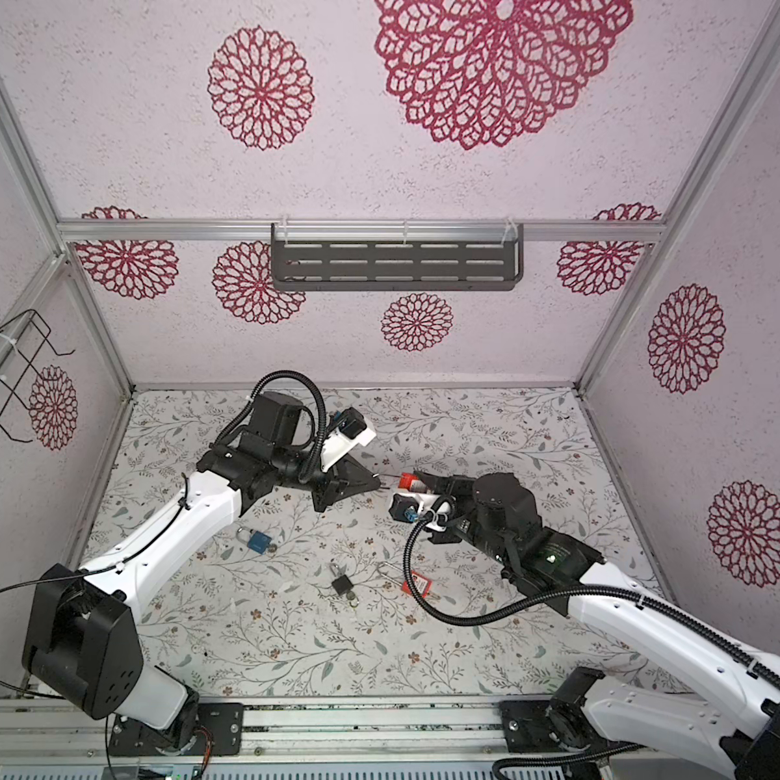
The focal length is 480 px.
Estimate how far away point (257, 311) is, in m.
1.11
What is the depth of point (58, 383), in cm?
98.8
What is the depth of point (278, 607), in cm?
88.5
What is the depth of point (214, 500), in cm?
54.2
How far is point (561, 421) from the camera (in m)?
1.17
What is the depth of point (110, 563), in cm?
45.9
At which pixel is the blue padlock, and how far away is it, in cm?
(259, 542), 95.7 cm
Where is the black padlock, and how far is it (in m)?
(342, 583), 0.907 m
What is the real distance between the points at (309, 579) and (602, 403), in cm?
87.6
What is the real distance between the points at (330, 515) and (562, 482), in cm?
51.5
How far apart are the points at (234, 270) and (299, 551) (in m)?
0.60
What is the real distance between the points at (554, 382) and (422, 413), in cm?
38.4
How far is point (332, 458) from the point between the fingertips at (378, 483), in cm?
10.6
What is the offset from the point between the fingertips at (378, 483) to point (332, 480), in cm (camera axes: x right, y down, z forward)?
-7.0, -1.4, -8.2
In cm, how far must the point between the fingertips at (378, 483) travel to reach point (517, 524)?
23.1
